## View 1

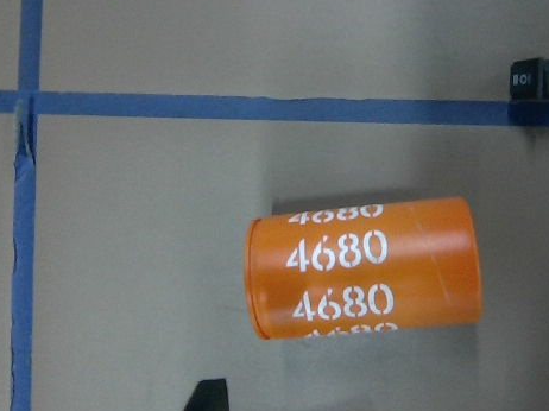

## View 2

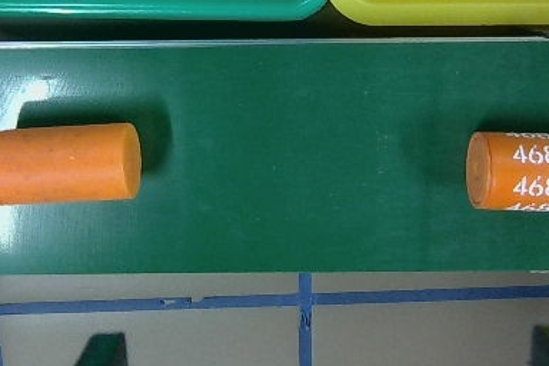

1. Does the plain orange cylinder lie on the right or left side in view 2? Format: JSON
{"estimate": "left"}
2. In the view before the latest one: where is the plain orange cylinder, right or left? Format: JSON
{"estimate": "right"}
